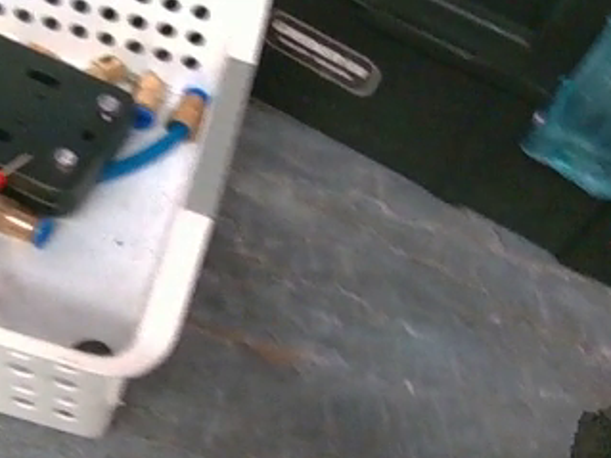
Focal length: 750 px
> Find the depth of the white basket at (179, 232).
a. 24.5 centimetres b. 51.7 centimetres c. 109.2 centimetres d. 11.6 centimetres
a. 24.5 centimetres
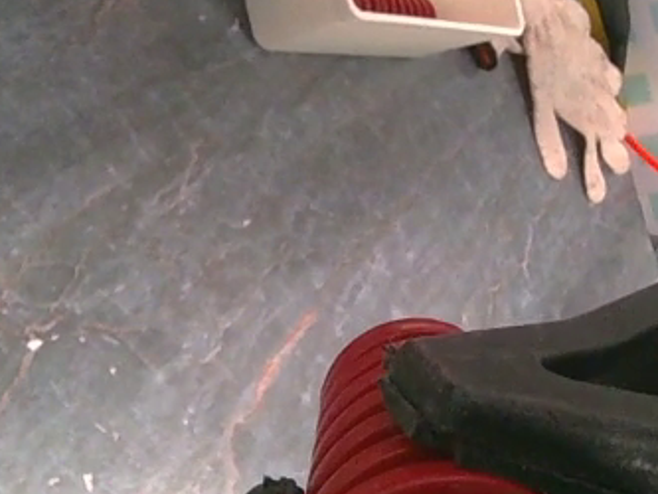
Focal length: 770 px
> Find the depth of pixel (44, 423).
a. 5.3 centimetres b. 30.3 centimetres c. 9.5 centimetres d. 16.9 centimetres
b. 30.3 centimetres
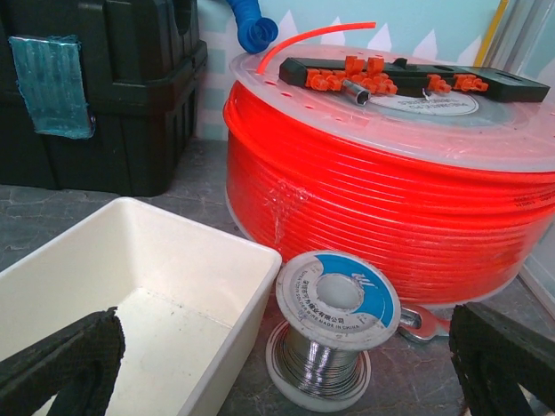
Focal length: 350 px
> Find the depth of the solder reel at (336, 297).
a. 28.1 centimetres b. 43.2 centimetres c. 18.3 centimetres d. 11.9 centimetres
c. 18.3 centimetres
